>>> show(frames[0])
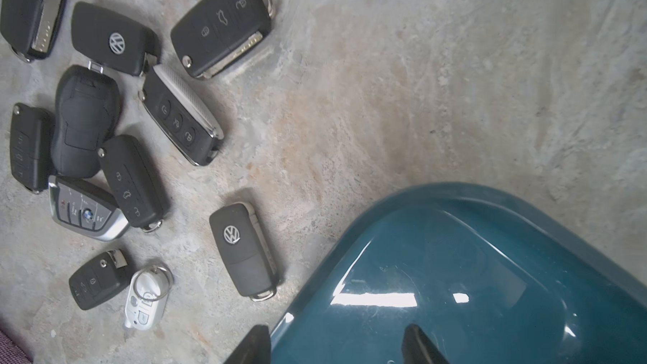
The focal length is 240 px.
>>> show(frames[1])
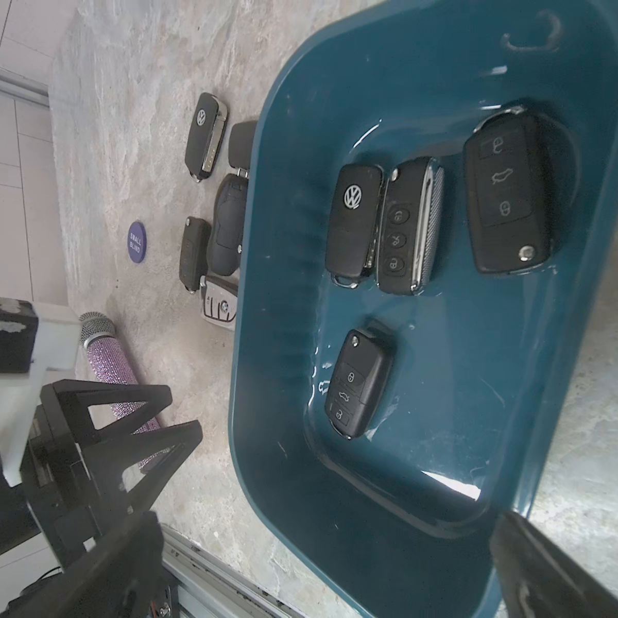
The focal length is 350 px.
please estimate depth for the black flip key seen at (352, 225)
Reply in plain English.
The z-distance from the camera to the black flip key seen at (352, 225) is 21.0 cm.
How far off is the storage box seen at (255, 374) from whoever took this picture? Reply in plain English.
Relative to the camera, the storage box seen at (255, 374) sits at a depth of 21.7 cm.
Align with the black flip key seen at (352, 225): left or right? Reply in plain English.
To line up with the black flip key seen at (352, 225), the gripper must shift right.
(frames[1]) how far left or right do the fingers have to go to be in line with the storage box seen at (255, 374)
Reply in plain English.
The sideways correction needed to align the end effector with the storage box seen at (255, 374) is 4.4 cm to the left.
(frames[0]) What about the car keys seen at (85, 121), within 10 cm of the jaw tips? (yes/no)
no
